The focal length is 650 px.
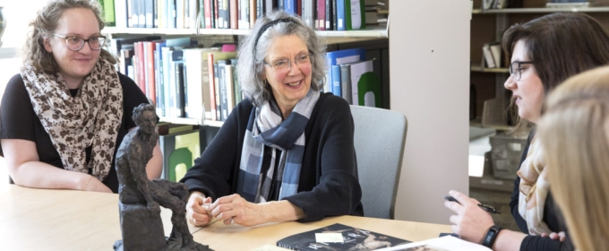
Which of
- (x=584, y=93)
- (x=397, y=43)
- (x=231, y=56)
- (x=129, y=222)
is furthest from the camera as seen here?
(x=231, y=56)

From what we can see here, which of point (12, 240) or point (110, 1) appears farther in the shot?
point (110, 1)

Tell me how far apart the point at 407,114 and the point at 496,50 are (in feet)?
7.33

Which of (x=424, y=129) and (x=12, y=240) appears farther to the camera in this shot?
(x=424, y=129)

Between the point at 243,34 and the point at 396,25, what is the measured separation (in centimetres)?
79

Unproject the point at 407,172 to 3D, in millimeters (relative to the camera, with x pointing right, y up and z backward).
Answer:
(426, -193, -2695)

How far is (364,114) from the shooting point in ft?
7.30

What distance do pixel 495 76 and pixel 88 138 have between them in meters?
3.44

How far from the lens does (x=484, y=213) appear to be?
5.12ft

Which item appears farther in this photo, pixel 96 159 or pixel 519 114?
pixel 96 159

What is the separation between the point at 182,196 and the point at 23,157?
1.01m

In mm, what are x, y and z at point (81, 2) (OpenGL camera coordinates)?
(-832, 459, -2439)

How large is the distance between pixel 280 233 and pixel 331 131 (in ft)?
1.52

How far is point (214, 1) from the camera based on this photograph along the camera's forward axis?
308 centimetres

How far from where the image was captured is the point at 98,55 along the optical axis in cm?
247

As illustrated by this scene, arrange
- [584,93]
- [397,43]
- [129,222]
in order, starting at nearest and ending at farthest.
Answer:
[584,93] → [129,222] → [397,43]

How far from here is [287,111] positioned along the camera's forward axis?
2.18 meters

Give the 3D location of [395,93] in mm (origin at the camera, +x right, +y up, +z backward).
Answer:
(366, 128, -2637)

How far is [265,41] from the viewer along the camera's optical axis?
2.13 m

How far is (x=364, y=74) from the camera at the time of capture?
9.02ft

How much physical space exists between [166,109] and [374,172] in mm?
1567

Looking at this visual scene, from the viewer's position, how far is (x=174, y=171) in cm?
339

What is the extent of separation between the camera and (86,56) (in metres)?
2.40
